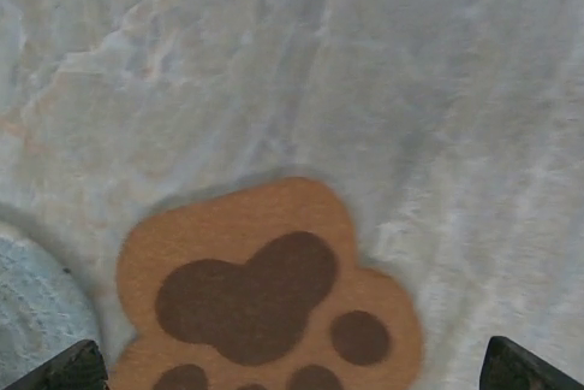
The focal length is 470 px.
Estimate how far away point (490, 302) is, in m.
0.19
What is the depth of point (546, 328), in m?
0.19
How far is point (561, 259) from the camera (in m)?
0.20
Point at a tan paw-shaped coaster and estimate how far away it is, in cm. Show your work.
Position in the image: (256, 312)
Edge pixels: (137, 329), (419, 329)
Size in pixels = 419 − 137 = 282 px
Actual size ≈ 10.6 cm
Depth = focal length × actual size / size in pixels = 470 × 10.6 / 282 = 17.7 cm
